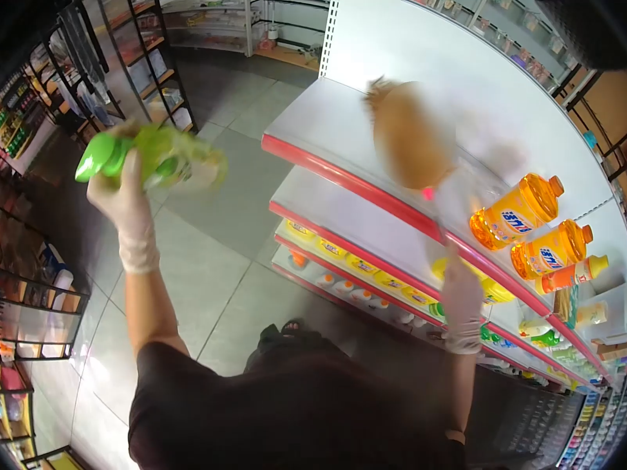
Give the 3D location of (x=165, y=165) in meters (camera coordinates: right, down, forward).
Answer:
(-0.142, -0.068, 0.193)

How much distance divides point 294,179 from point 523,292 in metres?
0.73

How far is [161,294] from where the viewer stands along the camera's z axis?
284 mm

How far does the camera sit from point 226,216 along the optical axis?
1.45 meters

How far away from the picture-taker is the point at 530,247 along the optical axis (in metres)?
0.37

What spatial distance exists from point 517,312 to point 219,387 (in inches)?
41.66

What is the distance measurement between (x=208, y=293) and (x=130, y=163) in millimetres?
1241

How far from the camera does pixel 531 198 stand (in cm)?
28.4

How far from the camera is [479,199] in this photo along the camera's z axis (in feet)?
1.51

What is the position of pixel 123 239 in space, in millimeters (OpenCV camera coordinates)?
(-222, 4, 219)

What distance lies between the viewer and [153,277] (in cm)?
26.0

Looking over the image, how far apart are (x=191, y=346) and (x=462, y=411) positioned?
1336 mm

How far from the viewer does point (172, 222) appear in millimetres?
1362

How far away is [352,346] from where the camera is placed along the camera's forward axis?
1.41m

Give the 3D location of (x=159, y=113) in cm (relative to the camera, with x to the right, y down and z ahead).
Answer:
(-96.3, -77.0, 114.5)

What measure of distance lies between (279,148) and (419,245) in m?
0.48

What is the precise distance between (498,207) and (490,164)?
244 mm

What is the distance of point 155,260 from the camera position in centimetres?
26.2
